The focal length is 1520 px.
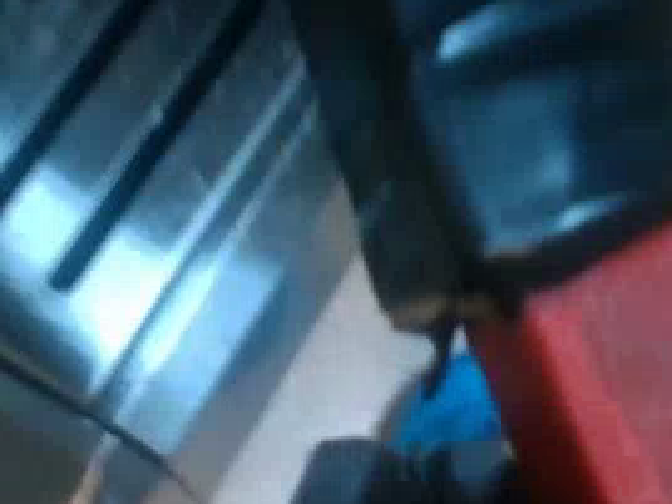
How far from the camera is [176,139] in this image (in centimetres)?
24.7

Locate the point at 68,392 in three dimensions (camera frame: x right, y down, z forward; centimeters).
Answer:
(-4.1, 2.2, 23.5)

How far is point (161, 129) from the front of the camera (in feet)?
0.809

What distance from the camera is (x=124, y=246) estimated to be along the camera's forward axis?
0.792 ft

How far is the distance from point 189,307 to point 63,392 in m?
0.023

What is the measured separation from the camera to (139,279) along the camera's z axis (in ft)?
0.789

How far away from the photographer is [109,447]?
9.27 inches

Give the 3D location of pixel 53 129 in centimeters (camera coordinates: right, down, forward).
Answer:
(-4.5, -2.0, 24.4)

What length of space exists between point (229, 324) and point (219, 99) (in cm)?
3.8

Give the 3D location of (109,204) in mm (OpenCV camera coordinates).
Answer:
(-36, -8, 242)

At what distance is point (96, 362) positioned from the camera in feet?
0.775

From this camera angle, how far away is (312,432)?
0.291m

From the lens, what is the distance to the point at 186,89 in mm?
249

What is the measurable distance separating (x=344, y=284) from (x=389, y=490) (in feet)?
0.636

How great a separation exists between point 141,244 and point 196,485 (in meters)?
0.044

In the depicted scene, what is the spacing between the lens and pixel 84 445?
235mm
